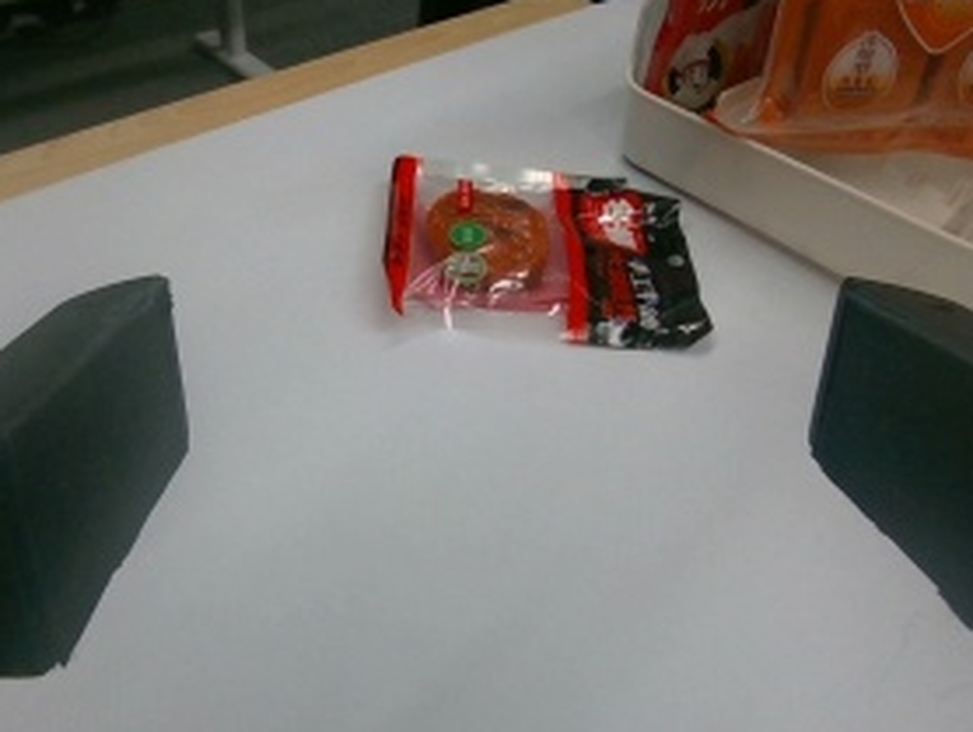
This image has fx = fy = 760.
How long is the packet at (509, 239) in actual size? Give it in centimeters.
The object referred to as the packet at (509, 239) is roughly 14.9 centimetres long.
